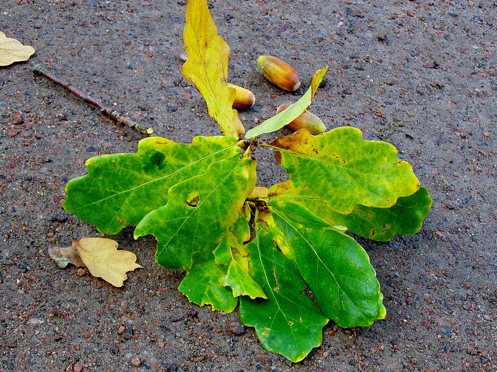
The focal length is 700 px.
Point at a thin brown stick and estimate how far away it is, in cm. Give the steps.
Pixel: (94, 102)
Edge pixels: (33, 67), (151, 134)
Apparent size = √((151 − 33)² + (134 − 67)²) = 136 px
Real size ≈ 7.6 cm
Depth = focal length × real size / apparent size = 700 × 7.6 / 136 = 39.1 cm
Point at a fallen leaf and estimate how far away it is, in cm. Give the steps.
Pixel: (97, 258)
Edge pixels: (49, 249), (140, 266)
Apparent size = √((140 − 49)² + (266 − 249)²) = 93 px
Real size ≈ 4.3 cm
Depth = focal length × real size / apparent size = 700 × 4.3 / 93 = 32.4 cm
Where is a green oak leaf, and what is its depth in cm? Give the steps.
Pixel: (140, 179)
Edge pixels: (65, 209), (233, 139)
Apparent size = √((233 − 65)² + (209 − 139)²) = 182 px
Real size ≈ 8.1 cm
Depth = focal length × real size / apparent size = 700 × 8.1 / 182 = 31.2 cm
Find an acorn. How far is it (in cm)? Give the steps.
Pixel: (304, 121)
Edge pixels: (277, 109), (325, 130)
Apparent size = √((325 − 277)² + (130 − 109)²) = 52 px
Real size ≈ 2.9 cm
Depth = focal length × real size / apparent size = 700 × 2.9 / 52 = 39.0 cm
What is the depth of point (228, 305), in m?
0.308
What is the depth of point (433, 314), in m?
0.317
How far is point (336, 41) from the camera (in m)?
0.464
